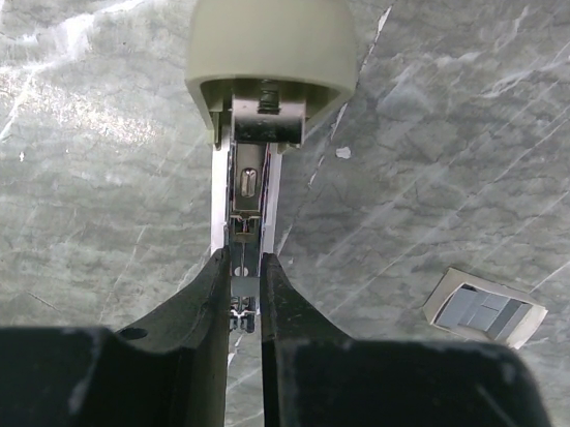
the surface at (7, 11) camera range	14.8 centimetres
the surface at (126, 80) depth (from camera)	16.3 centimetres
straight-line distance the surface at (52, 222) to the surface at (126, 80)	7.8 centimetres
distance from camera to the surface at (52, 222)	18.5 centimetres
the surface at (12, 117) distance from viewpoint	16.4 centimetres
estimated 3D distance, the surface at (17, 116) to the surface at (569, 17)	23.4 centimetres
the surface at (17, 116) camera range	16.4 centimetres
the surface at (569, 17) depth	17.2 centimetres
